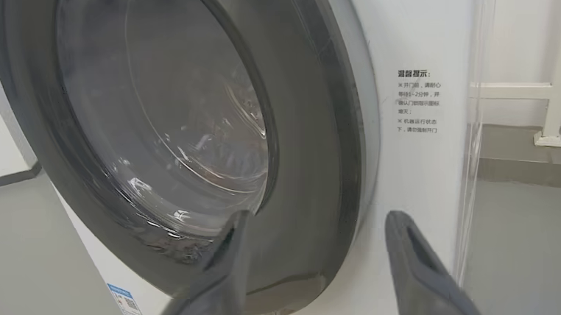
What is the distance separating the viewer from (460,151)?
0.239 m

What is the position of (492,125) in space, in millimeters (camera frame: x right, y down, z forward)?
(628, -96, 1030)

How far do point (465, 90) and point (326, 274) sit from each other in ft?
0.575

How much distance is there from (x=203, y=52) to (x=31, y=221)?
3.699ft

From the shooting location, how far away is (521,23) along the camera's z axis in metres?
0.846

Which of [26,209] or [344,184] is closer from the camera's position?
[344,184]

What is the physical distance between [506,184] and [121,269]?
922 mm

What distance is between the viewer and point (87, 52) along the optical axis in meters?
0.408

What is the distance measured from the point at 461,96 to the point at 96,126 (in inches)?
16.32

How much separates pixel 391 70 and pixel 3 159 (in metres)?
1.656

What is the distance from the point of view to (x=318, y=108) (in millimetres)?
229

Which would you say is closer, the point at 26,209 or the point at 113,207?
the point at 113,207

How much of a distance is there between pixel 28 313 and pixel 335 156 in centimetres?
86.7

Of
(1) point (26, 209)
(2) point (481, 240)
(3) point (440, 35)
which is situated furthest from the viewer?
(1) point (26, 209)

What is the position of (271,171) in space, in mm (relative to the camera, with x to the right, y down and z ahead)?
(-8, 11, 291)

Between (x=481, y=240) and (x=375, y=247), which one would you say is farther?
(x=481, y=240)

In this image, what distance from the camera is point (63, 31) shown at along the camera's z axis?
393mm

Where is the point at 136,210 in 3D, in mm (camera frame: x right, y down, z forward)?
(-179, 66, 460)

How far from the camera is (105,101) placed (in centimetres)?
44.3

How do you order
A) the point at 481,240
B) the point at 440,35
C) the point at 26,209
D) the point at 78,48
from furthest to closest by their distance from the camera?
the point at 26,209
the point at 481,240
the point at 78,48
the point at 440,35

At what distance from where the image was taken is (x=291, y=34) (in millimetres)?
217

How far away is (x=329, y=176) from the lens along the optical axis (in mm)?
250

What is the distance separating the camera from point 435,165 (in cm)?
25.0
